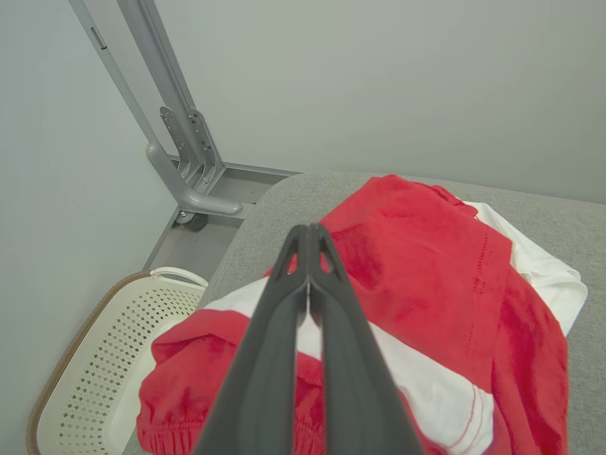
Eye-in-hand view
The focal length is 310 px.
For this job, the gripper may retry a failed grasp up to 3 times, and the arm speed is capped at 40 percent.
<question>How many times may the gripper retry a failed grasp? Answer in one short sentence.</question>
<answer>It may retry up to 3 times.</answer>
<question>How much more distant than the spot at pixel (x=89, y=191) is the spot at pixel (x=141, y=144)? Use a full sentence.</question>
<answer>The spot at pixel (x=141, y=144) sits deeper in the scene than the spot at pixel (x=89, y=191), by 10.5 centimetres.</answer>
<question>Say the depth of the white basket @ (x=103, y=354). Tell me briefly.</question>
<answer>The camera depth at the white basket @ (x=103, y=354) is 53.0 centimetres.</answer>
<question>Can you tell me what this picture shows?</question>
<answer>A dark gripper points at a crumpled red and white piece of clothing on a grey surface, with a pale perforated basket to the left and plain light panels behind.</answer>
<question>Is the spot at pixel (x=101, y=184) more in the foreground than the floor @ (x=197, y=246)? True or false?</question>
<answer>True.</answer>
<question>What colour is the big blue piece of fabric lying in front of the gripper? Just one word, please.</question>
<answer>Red</answer>
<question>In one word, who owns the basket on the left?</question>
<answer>Unknown</answer>
